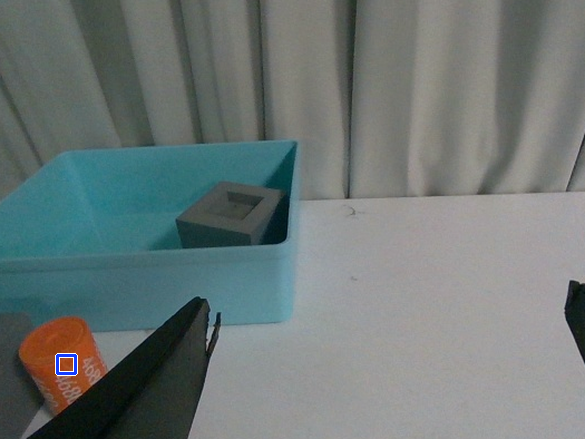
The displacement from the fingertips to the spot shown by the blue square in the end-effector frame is twenty centimetres left, nineteen centimetres down and fourteen centimetres forward.
